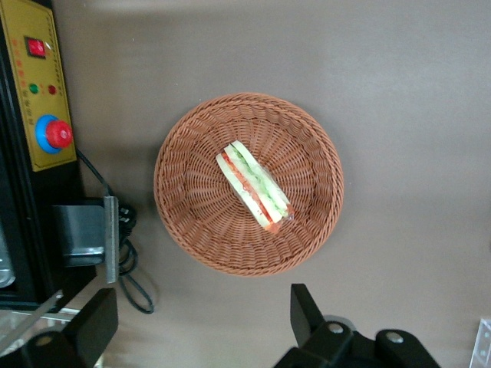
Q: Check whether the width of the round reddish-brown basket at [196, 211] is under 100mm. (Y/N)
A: N
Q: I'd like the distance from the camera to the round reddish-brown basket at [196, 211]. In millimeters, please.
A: approximately 518mm
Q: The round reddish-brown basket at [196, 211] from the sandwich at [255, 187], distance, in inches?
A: approximately 6.0in
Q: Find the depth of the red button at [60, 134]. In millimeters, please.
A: approximately 441mm
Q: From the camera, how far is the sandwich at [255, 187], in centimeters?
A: approximately 41.1cm
